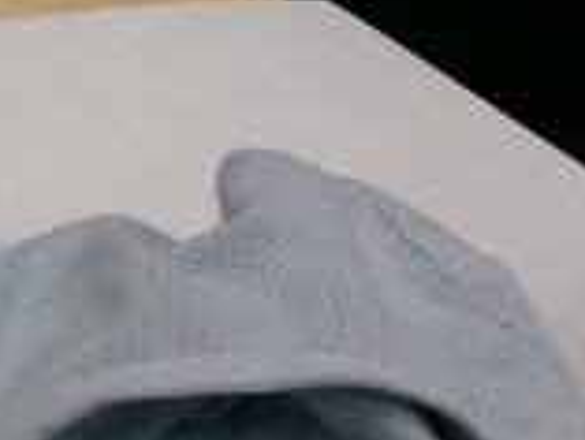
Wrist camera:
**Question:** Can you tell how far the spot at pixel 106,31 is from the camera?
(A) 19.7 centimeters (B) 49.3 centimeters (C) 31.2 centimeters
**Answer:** (B) 49.3 centimeters

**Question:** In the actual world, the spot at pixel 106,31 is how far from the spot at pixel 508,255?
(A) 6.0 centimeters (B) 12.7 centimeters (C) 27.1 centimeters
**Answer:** (C) 27.1 centimeters

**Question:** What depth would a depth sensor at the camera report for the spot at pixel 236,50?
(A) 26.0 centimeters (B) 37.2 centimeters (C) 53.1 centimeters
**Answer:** (C) 53.1 centimeters

